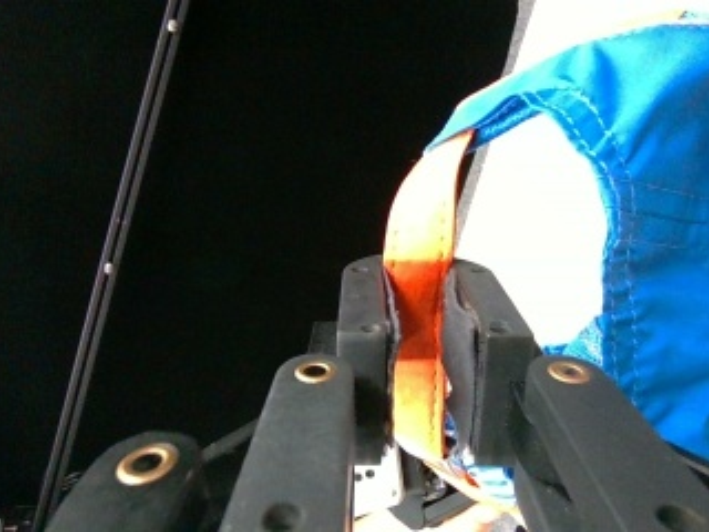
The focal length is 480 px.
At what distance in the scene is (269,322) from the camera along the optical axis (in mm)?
1258

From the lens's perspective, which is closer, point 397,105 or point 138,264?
point 138,264

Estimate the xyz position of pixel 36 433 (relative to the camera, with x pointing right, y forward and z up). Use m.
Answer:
(-0.713, 1.101, -0.376)

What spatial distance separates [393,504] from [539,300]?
0.316m

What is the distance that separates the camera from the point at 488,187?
1.996ft

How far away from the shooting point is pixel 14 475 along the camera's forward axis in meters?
1.109

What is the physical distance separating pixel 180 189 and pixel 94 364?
44.1 cm

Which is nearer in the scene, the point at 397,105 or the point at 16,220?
the point at 16,220

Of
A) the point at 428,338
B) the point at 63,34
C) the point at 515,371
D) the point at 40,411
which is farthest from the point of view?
the point at 40,411

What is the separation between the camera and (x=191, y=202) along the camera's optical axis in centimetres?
111.3

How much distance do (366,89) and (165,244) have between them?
60.8 cm

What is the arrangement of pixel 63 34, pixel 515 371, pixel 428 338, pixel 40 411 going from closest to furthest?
pixel 515 371 < pixel 428 338 < pixel 63 34 < pixel 40 411

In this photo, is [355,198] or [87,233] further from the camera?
[355,198]

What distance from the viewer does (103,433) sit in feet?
3.840

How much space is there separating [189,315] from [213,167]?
14.20 inches

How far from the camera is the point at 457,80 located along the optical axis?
126.9 cm

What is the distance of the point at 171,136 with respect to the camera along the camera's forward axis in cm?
106.4

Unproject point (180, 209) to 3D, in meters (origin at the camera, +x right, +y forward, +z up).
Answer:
(-0.394, 1.107, 0.128)

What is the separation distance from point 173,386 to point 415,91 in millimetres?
963

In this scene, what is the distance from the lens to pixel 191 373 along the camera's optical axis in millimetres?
1221

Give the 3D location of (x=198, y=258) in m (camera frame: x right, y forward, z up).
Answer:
(-0.367, 1.151, 0.018)

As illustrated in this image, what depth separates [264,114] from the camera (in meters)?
1.122

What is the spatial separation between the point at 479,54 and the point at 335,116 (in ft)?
1.447
